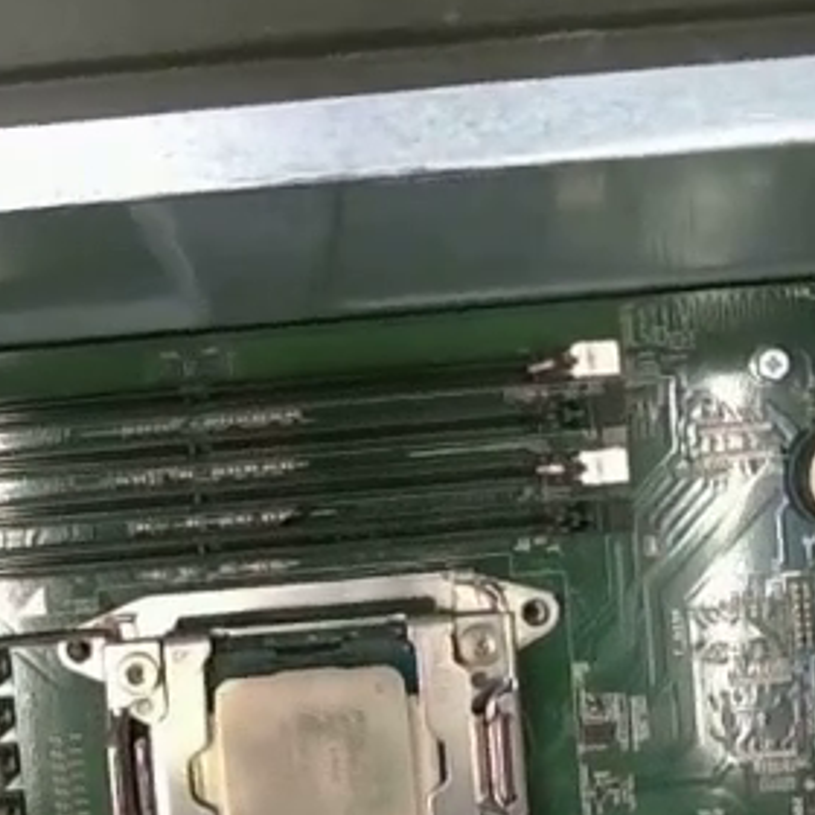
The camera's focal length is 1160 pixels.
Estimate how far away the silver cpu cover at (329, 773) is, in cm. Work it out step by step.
Real span ≈ 8.2 cm
Edges: (116, 789), (522, 759)
Span in pixels = √((522 − 116)² + (789 − 759)²) = 407 px
Depth = focal length × real span / span in pixels = 1160 × 8.2 / 407 = 23.4 cm
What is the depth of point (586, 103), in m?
0.089
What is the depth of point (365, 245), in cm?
17.4
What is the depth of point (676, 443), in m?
0.236
